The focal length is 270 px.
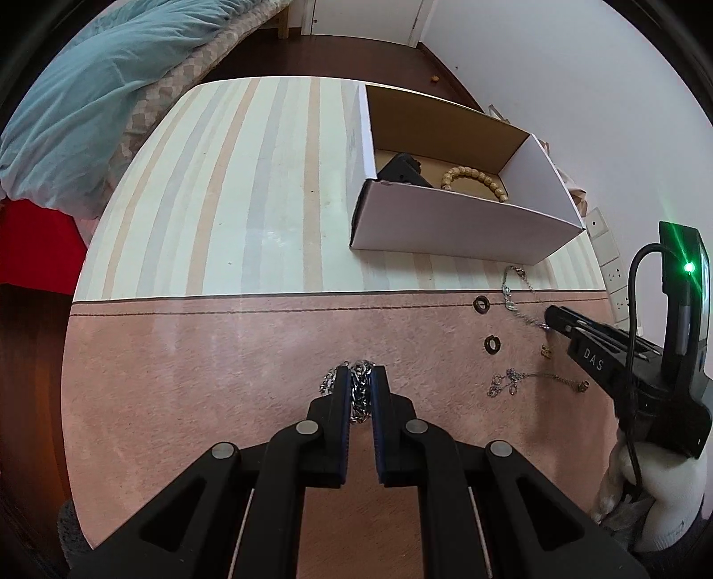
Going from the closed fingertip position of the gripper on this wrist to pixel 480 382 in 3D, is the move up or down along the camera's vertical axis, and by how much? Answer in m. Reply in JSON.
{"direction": "down", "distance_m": 0.022}

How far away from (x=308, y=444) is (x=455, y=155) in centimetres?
27.3

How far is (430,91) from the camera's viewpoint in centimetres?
114.1

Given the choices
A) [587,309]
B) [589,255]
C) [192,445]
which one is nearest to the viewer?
[192,445]

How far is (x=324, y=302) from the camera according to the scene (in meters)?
0.173

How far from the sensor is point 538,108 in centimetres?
68.6

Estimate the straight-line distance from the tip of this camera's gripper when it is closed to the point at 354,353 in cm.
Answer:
3.5

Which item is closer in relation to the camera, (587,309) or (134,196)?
(134,196)

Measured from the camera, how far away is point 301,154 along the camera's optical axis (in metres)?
0.214

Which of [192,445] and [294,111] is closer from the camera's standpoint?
[192,445]

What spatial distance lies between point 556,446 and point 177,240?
0.350 metres

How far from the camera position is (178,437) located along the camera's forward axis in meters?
0.126

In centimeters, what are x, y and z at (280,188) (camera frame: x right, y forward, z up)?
(-6.2, 19.8, 9.1)

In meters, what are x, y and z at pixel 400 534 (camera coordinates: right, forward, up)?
(0.027, 0.128, -0.150)

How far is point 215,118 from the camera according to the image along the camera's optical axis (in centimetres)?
21.9

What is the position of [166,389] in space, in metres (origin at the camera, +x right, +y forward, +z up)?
(-0.120, 0.134, -0.054)

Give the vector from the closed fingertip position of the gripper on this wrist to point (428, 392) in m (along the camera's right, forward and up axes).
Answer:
(0.045, 0.034, -0.023)

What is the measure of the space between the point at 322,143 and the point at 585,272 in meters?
0.324

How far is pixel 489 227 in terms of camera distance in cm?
16.2

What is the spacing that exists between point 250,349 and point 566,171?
41.15 inches

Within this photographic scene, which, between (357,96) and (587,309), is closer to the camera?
(357,96)

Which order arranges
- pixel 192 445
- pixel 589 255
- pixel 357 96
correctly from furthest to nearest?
pixel 589 255 → pixel 357 96 → pixel 192 445

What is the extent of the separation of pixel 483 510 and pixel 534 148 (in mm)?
284

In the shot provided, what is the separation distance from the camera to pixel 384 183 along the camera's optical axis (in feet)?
0.413

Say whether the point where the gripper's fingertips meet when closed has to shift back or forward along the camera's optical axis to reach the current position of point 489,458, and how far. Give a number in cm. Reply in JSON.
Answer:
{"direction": "back", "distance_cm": 7.4}

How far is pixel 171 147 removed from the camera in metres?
0.197

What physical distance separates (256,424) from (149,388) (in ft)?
0.251
